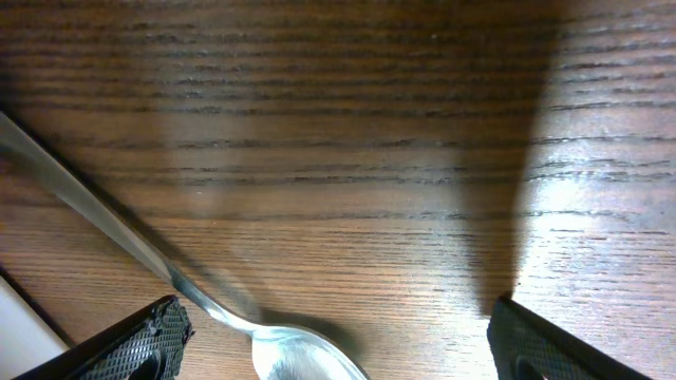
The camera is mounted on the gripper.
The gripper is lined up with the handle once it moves 6.8 centimeters to the left and 4.2 centimeters up.
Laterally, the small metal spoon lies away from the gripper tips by 1.2 centimeters to the left.
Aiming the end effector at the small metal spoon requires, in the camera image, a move down.
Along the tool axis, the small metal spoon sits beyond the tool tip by 0.7 centimeters.
